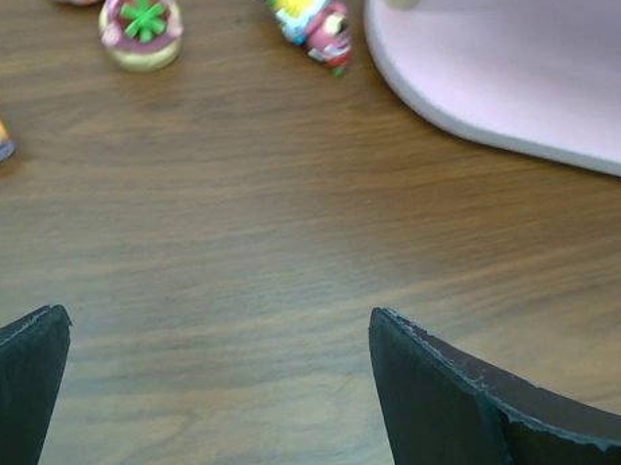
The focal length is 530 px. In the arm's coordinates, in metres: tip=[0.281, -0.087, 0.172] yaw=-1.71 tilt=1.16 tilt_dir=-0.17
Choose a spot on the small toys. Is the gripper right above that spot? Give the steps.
Small toys: pixel (142, 19)
Spot straight below the gripper: (206, 364)
Gap right in the image ≈ -0.042 m
Gap up in the image ≈ 0.187 m
Image right, in the arm's axes = (cos(yaw), sin(yaw)) = (cos(-1.71), sin(-1.71)) = (-0.139, -0.990)
Image up, in the arm's axes = (-sin(yaw), cos(yaw)) = (0.990, -0.139)
Move = gap right * image right + gap up * image up = -0.042 * (-0.139, -0.990) + 0.187 * (0.990, -0.139) = (0.191, 0.016) m
New position = tip + move = (0.281, -0.087) + (0.191, 0.016) = (0.472, -0.071) m
Length of the move = sqrt(0.191^2 + 0.016^2) = 0.192 m
Lined up (within 0.02 m)? 0.192 >= 0.02, so no
